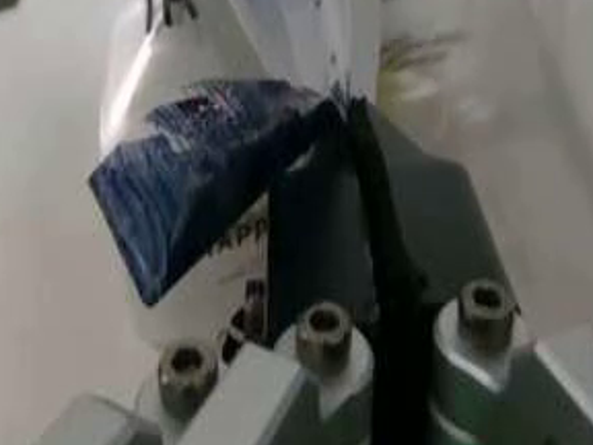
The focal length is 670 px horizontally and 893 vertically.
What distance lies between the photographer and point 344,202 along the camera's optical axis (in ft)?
0.38

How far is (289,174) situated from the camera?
12.4cm

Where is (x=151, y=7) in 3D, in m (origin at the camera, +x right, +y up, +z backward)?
(-0.100, 0.110, -0.446)

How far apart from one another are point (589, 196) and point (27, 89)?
1.538ft

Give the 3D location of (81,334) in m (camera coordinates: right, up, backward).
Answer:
(-0.212, -0.082, -0.660)

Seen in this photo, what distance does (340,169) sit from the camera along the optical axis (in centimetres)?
12.2

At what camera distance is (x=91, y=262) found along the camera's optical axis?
62.8 cm

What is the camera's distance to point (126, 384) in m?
0.66

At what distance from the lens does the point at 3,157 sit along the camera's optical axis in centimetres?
62.1

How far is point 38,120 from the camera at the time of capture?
0.59 m

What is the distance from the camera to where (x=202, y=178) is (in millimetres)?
113

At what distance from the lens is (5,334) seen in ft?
2.27

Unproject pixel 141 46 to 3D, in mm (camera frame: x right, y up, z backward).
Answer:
(-108, 91, -452)

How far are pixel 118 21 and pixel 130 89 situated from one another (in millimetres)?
40
